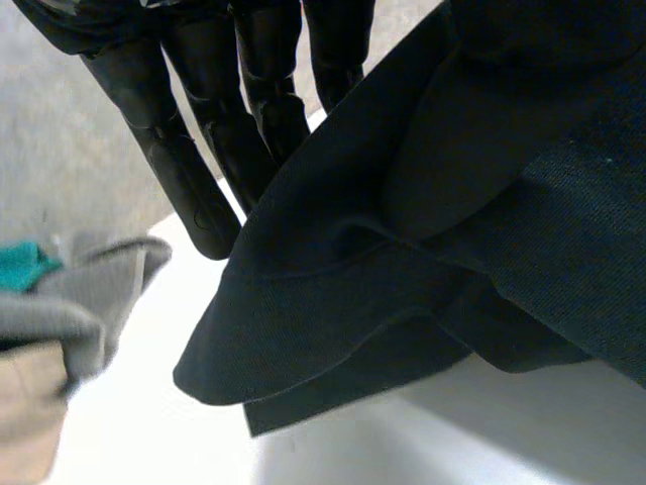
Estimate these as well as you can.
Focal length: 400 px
(1) Which of the spot at (9, 144) and the spot at (369, 443) is at the front, depth-wise?
Solution: The spot at (369, 443) is closest.
(2) Can you tell how far the spot at (165, 208) is from the camera?
Solution: About 63.8 centimeters.
(3) Who's farther from the camera here, the spot at (332, 454) or the spot at (30, 383)?
Solution: The spot at (30, 383) is the more distant one.
